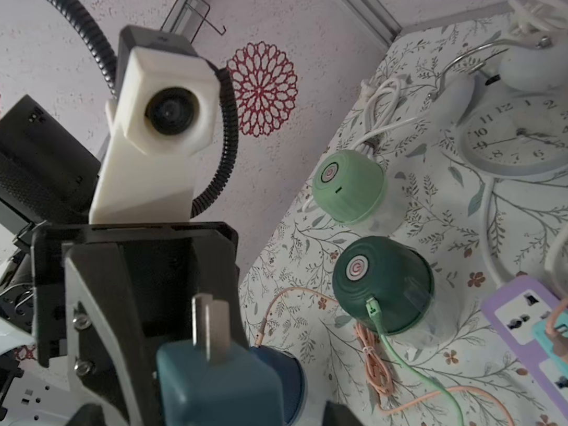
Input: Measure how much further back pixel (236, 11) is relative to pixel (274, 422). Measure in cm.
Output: About 58.5 centimetres.
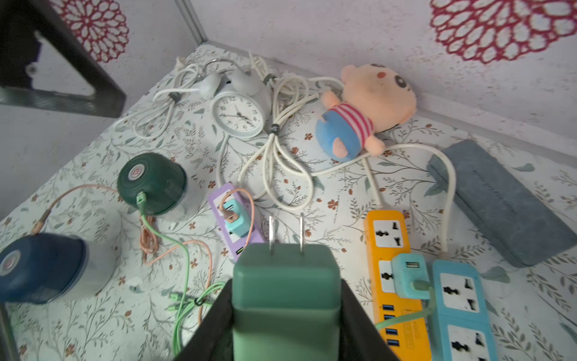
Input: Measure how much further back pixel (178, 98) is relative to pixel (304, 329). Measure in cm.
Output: About 46.7 centimetres.
